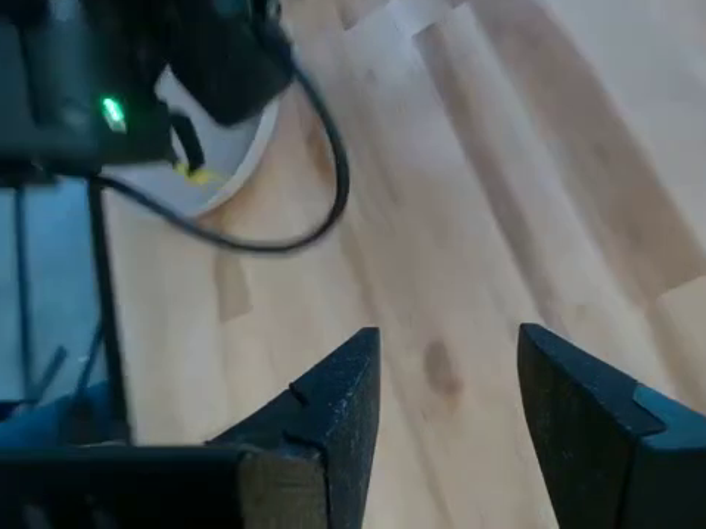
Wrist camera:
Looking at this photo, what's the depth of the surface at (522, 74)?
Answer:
Roughly 29.0 cm
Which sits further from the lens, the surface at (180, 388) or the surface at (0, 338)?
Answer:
The surface at (0, 338)
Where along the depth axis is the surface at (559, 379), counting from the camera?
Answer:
Roughly 7.7 cm
